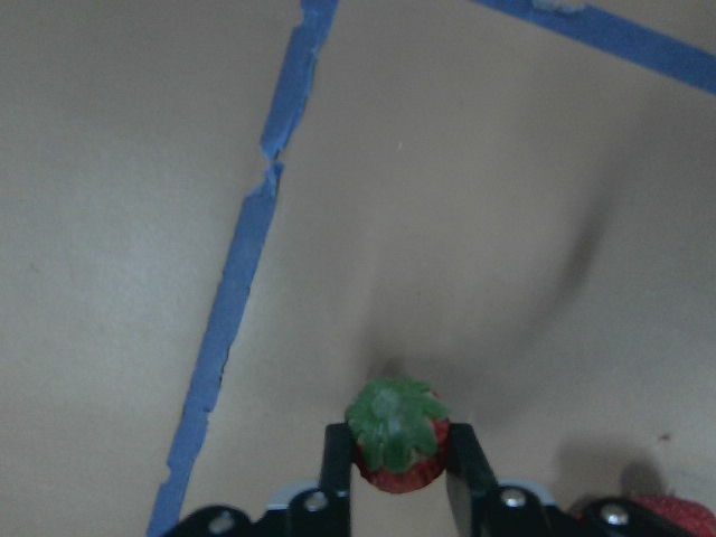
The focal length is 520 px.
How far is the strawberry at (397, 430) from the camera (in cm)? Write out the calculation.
Real size ≈ 3.1 cm
Edges: (397, 378), (397, 492)
Size in the image = 492 - 378 = 114 px
Distance from the camera = focal length * real size / size in the image = 520 * 3.1 / 114 = 14.1 cm
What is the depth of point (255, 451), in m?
0.174
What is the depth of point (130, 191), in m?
0.155
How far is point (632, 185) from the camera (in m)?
0.157
